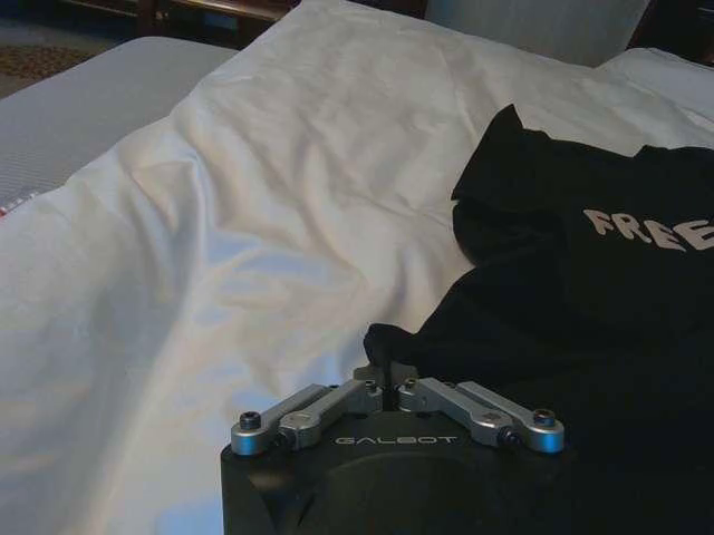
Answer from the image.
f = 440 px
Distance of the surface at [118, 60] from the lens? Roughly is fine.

113 centimeters

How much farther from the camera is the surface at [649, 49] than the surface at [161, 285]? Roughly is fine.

119 centimeters

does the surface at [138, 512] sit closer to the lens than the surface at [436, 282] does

yep

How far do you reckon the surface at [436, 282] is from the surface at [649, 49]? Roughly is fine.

169 centimeters

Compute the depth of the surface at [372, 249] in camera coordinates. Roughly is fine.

35 centimeters

